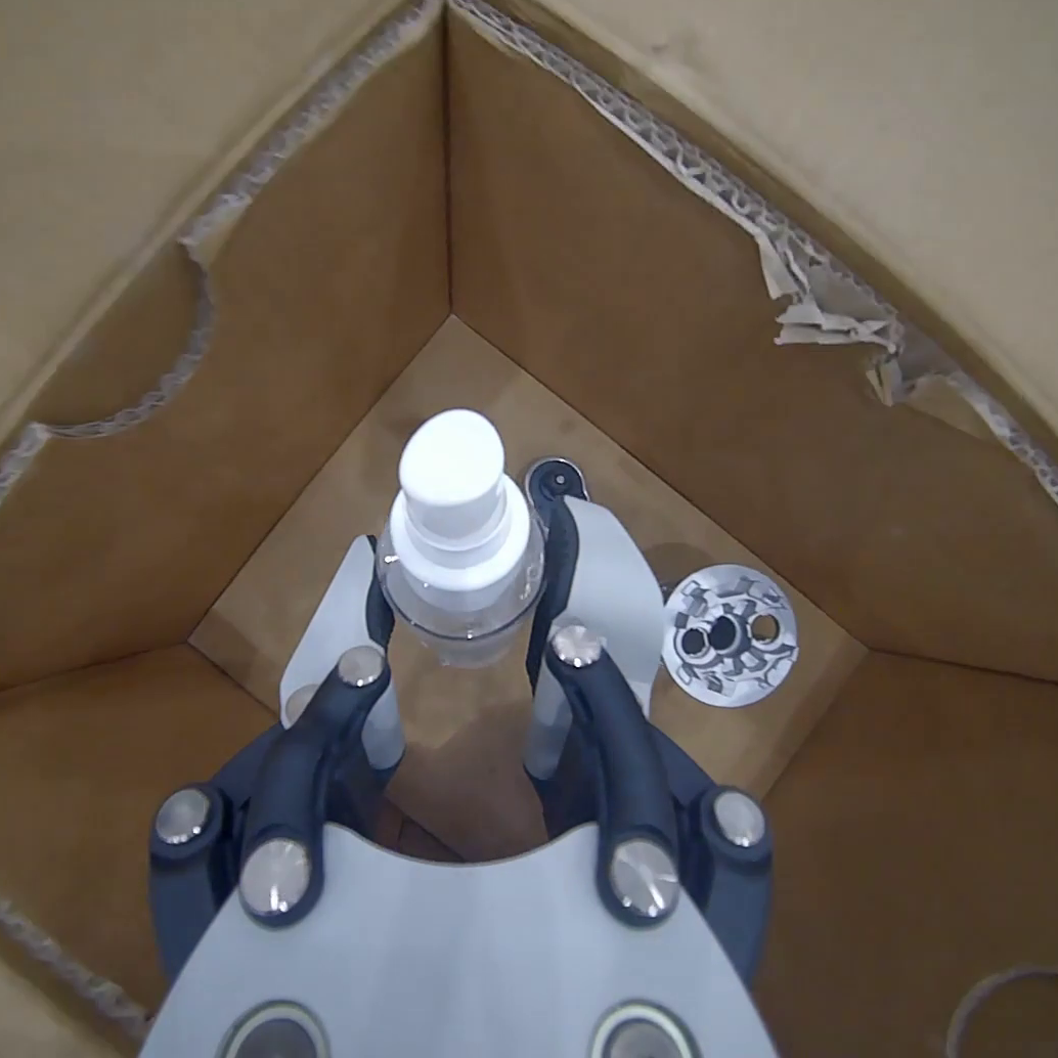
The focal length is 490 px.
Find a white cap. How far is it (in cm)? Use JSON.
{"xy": [459, 519], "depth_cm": 7.7}
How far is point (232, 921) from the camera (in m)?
0.055
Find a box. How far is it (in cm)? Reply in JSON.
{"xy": [464, 219], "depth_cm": 17.1}
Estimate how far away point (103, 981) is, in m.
0.106
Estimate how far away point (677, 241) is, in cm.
11.9
